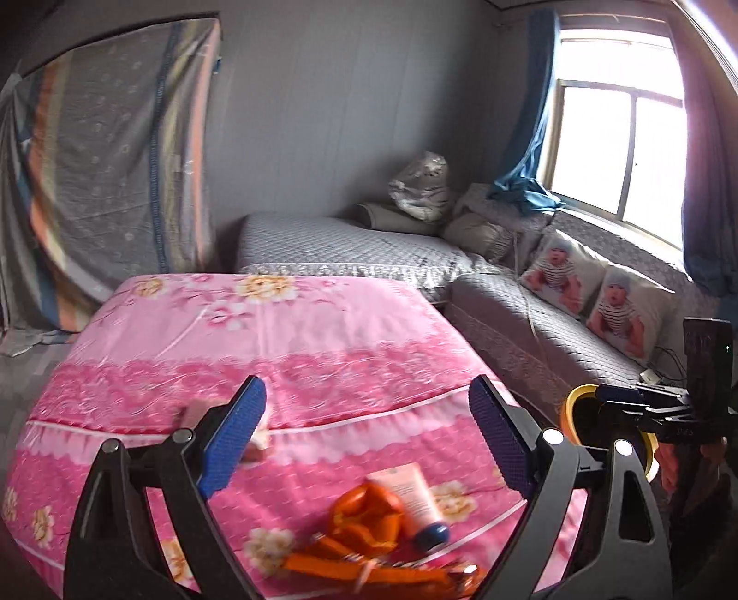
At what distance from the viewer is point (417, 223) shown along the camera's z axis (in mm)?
1917

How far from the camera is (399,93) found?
5.559 ft

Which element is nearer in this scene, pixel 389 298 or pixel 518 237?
pixel 389 298

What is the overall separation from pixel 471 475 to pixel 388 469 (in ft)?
0.295

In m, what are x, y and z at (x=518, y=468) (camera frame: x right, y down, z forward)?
(0.046, 0.052, 0.068)

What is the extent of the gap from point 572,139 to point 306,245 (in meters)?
2.151

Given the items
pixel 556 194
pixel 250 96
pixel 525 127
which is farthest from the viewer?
pixel 556 194

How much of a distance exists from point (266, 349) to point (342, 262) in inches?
29.82

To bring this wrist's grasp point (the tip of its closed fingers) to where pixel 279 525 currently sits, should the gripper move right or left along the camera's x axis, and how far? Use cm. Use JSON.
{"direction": "left", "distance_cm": 7.6}

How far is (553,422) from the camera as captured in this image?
2.541 feet

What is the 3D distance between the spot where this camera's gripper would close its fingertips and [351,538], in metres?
0.148

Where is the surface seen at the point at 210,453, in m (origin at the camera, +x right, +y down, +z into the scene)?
(-0.047, 0.046, 0.066)

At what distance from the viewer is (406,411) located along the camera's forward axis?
33.1 centimetres

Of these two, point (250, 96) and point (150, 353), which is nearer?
point (150, 353)

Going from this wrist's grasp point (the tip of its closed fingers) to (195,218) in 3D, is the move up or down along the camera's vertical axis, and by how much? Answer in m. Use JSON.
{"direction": "up", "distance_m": 0.433}

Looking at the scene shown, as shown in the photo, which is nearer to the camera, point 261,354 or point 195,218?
point 261,354

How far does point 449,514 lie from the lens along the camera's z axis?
8.09 inches

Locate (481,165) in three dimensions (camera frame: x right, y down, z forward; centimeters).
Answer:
(103.6, -123.9, 226.2)

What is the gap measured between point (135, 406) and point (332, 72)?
6.765ft

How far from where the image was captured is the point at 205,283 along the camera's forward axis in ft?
1.717

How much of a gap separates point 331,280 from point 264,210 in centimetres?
140.2

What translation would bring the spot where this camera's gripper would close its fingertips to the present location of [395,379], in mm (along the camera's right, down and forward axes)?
(37, 75, 252)

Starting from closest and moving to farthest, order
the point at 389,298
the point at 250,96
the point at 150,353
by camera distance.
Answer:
the point at 150,353 → the point at 389,298 → the point at 250,96

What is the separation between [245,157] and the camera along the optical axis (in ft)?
5.031

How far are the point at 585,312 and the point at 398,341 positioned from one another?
1175 mm

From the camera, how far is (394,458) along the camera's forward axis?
0.266 metres

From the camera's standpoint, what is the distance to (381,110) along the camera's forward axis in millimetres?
1721
